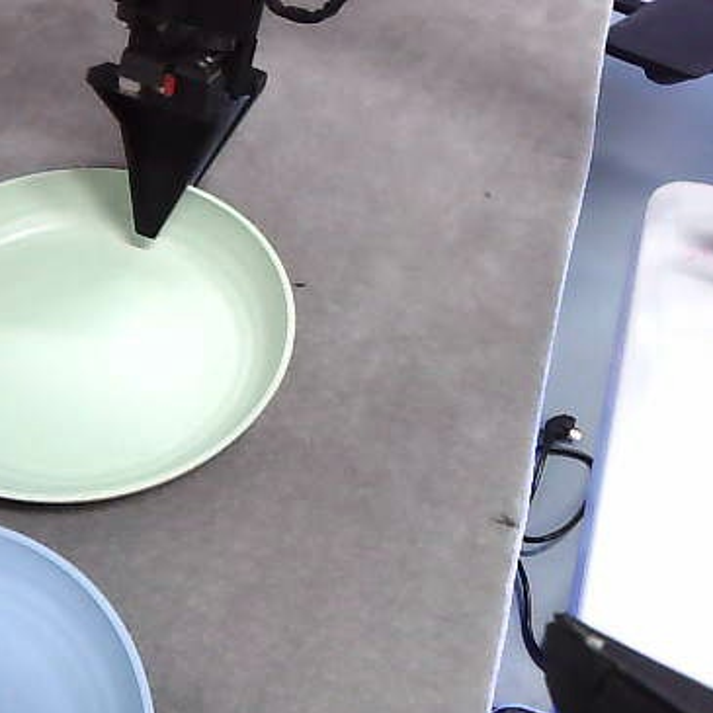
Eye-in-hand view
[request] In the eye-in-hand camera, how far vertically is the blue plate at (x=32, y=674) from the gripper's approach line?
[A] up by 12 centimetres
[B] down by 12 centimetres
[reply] [B] down by 12 centimetres
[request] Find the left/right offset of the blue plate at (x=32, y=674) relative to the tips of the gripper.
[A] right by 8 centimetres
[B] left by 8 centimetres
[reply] [B] left by 8 centimetres
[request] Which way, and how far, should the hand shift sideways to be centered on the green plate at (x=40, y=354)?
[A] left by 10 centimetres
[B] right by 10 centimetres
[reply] [A] left by 10 centimetres
